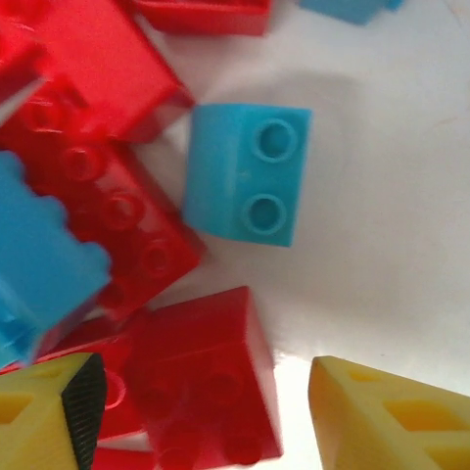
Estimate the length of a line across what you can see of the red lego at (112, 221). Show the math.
Real size ≈ 6.1 cm
Edge pixels: (26, 102), (162, 290)
Apparent size = √((162 − 26)² + (290 − 102)²) = 232 px
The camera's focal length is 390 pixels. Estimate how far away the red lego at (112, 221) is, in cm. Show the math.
Distance from the camera = focal length × real size ÷ apparent size = 390 × 6.1 ÷ 232 = 10.3 cm
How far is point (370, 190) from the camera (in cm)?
11.2
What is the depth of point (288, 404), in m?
0.129
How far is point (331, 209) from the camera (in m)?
0.114
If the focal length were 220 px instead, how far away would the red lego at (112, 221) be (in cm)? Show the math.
Distance from the camera = focal length × real size ÷ apparent size = 220 × 6.1 ÷ 232 = 5.8 cm
